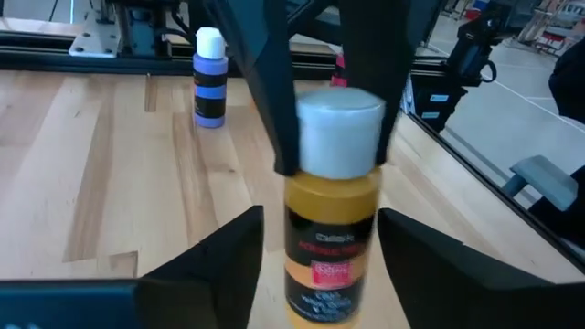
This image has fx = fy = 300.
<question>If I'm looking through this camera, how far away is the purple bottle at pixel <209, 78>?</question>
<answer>Approx. 29.3 cm.</answer>
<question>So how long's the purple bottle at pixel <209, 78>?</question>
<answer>Approx. 10.1 cm.</answer>
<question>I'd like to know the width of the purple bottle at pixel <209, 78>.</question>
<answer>Approx. 3.2 cm.</answer>
